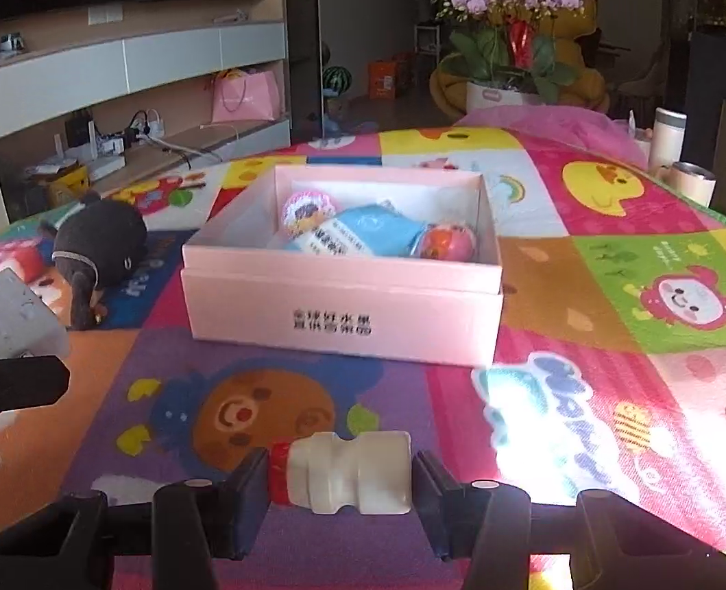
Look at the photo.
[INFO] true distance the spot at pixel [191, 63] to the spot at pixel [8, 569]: 81 in
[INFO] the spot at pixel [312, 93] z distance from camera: 107 in
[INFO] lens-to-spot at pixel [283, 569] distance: 7 in
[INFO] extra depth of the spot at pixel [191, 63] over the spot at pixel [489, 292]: 59 in
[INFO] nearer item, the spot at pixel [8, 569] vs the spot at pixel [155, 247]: the spot at pixel [8, 569]
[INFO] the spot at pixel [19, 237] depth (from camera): 20 in
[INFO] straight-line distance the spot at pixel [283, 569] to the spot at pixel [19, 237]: 21 in
